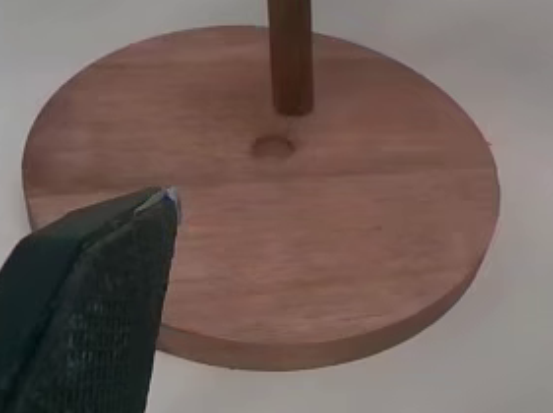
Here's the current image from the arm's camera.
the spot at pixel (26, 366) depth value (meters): 0.065
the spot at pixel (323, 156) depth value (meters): 0.231
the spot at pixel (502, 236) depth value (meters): 0.228
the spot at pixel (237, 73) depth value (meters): 0.257
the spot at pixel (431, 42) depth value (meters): 0.305
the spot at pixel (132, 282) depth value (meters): 0.088
